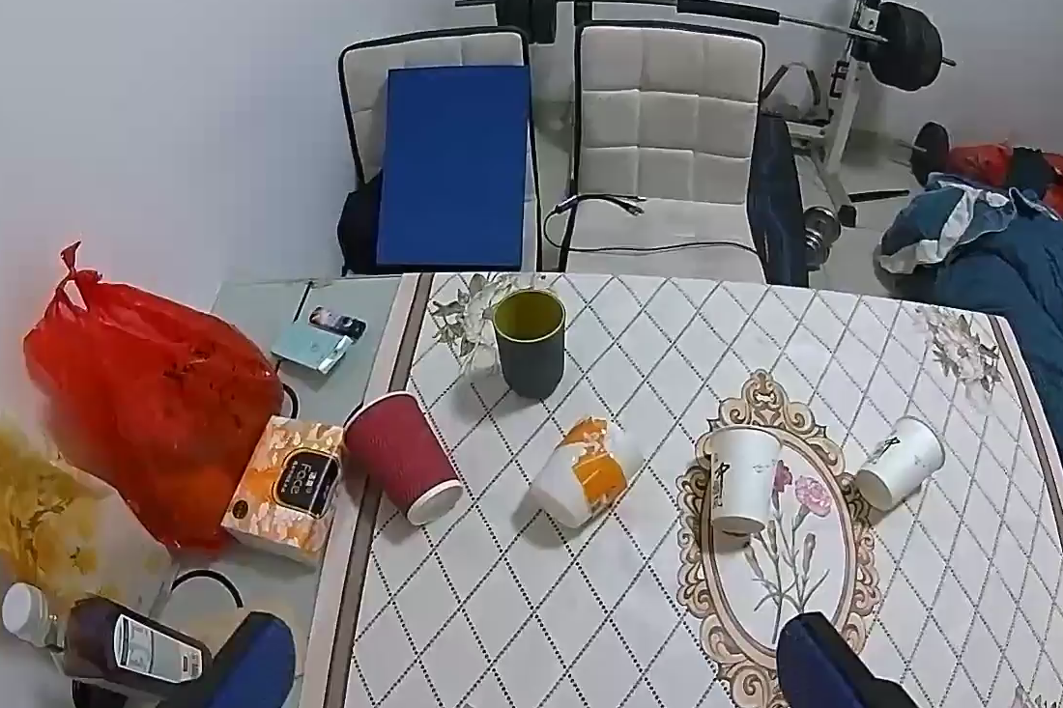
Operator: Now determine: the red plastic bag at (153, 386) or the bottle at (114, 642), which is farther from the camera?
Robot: The red plastic bag.
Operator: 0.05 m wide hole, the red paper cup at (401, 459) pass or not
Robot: No.
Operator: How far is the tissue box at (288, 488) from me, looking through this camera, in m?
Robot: 0.540 m.
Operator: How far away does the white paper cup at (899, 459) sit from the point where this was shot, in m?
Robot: 0.515 m.
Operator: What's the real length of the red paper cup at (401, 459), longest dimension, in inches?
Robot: 4.9 in.
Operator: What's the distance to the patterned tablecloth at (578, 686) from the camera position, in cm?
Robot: 48.6 cm.
